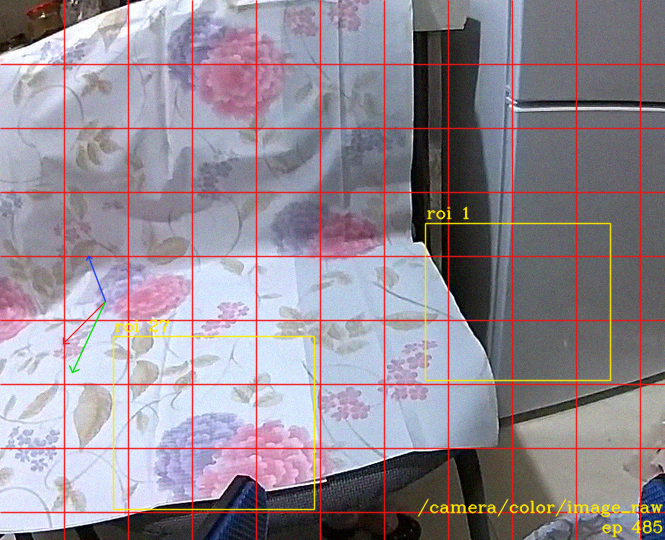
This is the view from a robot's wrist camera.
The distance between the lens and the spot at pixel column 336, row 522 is 689 mm.
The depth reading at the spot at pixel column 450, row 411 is 397 mm.
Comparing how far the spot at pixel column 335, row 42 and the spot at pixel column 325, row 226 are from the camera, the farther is the spot at pixel column 325, row 226.
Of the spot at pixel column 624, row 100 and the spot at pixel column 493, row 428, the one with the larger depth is the spot at pixel column 624, row 100.
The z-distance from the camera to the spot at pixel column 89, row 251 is 657 mm.
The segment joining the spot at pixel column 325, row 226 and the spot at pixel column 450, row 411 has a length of 348 mm.
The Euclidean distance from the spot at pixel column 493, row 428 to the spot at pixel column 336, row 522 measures 389 mm.
